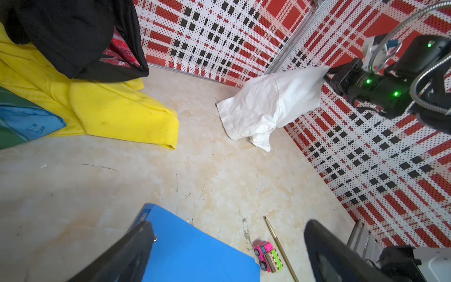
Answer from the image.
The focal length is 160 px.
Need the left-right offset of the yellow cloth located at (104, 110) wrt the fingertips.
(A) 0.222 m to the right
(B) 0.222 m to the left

(B) 0.222 m to the left

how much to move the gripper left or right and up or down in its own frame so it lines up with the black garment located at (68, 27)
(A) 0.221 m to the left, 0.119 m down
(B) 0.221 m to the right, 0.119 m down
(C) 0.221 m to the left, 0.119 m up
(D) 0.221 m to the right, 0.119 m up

(C) 0.221 m to the left, 0.119 m up

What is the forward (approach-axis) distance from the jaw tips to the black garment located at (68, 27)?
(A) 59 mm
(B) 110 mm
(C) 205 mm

(C) 205 mm

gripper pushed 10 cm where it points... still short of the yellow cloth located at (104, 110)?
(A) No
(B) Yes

(B) Yes

